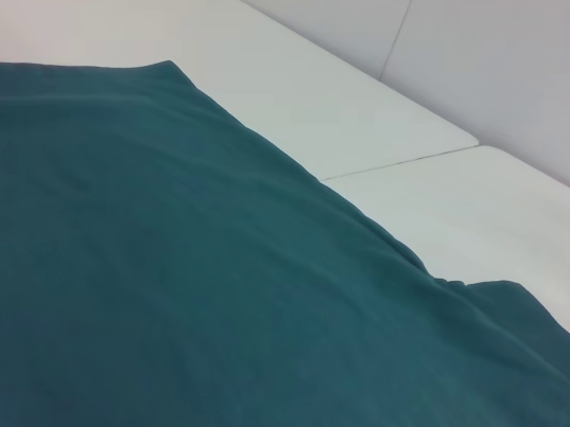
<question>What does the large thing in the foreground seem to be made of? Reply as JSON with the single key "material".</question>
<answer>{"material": "fabric"}</answer>
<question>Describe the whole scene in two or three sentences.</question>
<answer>A large piece of dark teal cloth fills most of the lower left of the view, with soft folds along its edge. Behind it are plain white surfaces divided by thin seams. No other objects are clearly visible.</answer>
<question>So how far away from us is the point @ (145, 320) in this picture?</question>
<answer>The camera depth at the point @ (145, 320) is 383 mm.</answer>
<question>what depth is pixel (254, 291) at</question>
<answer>Measured from the camera, pixel (254, 291) is 440 mm away.</answer>
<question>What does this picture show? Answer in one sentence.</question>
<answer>It shows a dark teal cloth lying in front of or on white surfaces with thin seams between them.</answer>
